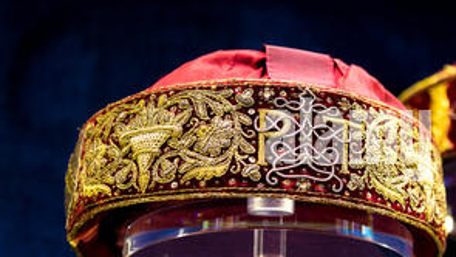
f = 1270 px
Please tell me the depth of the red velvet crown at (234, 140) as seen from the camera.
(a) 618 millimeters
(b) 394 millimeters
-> a
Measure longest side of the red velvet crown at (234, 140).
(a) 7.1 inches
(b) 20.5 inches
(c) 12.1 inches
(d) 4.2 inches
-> a
